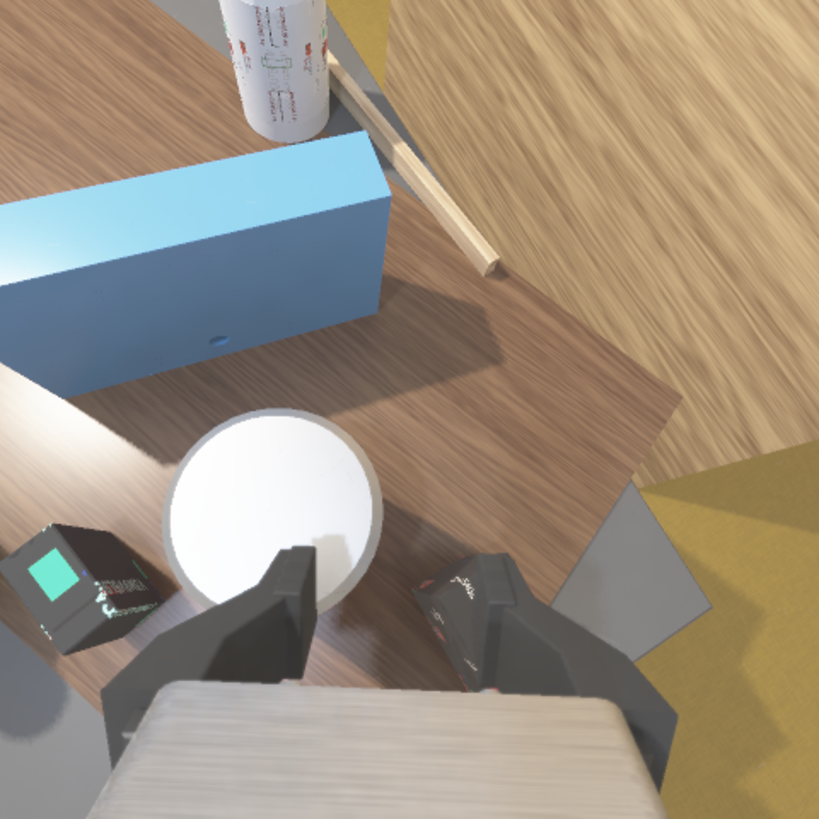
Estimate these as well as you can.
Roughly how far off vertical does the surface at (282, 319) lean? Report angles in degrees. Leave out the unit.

0

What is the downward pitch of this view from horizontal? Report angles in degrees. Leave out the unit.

72

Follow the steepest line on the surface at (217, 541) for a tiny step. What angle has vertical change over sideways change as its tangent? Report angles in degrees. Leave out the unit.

0

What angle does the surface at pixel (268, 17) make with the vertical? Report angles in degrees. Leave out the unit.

0

